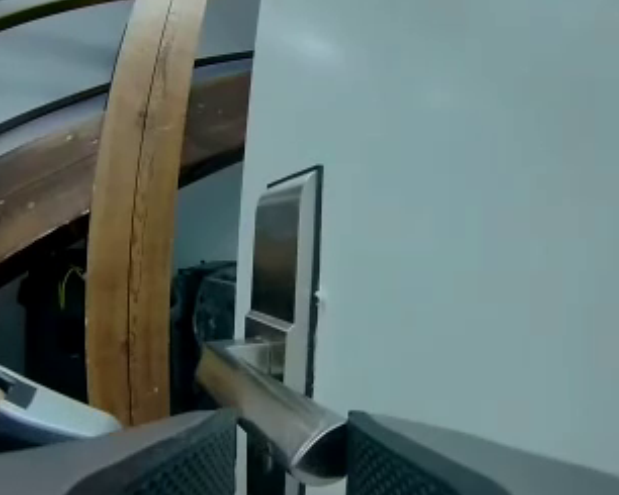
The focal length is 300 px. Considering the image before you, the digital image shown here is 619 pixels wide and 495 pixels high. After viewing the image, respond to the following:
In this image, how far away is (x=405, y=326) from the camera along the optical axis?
0.455 ft

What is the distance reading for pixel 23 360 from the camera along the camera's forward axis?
847mm

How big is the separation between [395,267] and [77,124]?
75.1 cm

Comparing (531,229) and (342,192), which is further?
(342,192)

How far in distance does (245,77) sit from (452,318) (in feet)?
2.98

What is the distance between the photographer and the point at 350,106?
18.2 cm

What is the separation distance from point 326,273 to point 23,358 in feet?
4.37

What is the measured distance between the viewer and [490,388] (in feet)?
0.34

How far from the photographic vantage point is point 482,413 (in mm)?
104

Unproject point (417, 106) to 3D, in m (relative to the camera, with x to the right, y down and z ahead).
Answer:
(0.054, -0.072, 0.143)

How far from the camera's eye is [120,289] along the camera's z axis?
1.581 feet

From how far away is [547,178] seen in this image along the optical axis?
0.10 metres

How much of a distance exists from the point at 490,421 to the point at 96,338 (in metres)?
0.57

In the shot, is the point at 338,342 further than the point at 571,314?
Yes

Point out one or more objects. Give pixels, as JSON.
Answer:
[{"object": "silver tubular door handle", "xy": [257, 397]}]

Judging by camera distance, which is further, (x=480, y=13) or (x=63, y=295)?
(x=63, y=295)

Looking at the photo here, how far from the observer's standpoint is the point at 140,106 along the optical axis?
50.9cm

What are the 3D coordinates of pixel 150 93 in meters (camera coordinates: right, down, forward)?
(-0.303, -0.301, 0.520)
